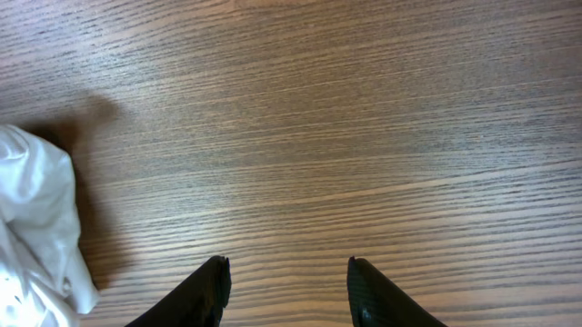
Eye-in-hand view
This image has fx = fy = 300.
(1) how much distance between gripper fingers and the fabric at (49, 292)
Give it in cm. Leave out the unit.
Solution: 23
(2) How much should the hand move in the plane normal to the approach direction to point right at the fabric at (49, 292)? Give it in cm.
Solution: 18 to the left, 11 down
